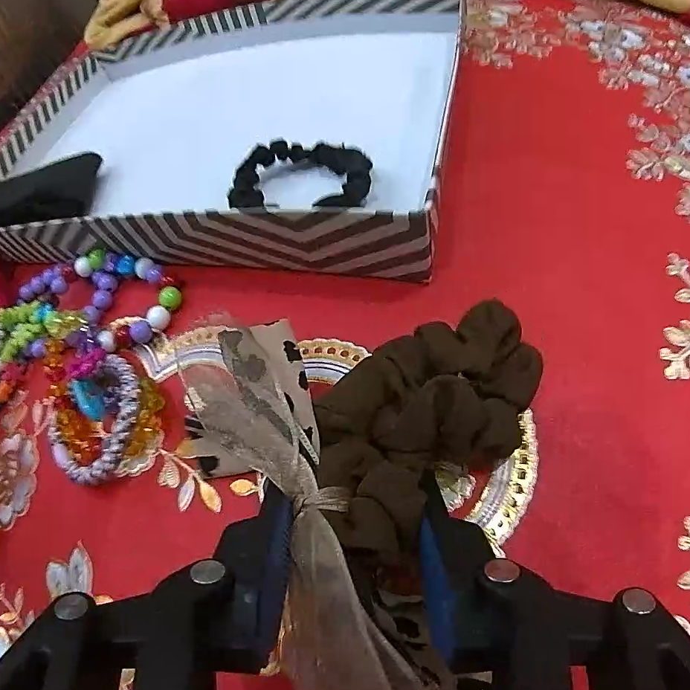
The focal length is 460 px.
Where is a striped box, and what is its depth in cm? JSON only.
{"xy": [320, 241], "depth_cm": 15.4}
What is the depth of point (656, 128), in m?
0.181
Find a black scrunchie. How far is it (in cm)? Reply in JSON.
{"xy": [349, 163], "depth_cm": 18.2}
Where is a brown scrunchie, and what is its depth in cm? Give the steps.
Location: (436, 395)
Endpoints: (360, 363), (464, 465)
Size in the image = √((464 − 360)² + (465 − 363)²) = 146 px
Physical size ≈ 4.3 cm
Depth = focal length × physical size / size in the image = 460 × 4.3 / 146 = 13.5 cm
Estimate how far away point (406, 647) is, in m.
0.100
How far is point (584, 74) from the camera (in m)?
0.210
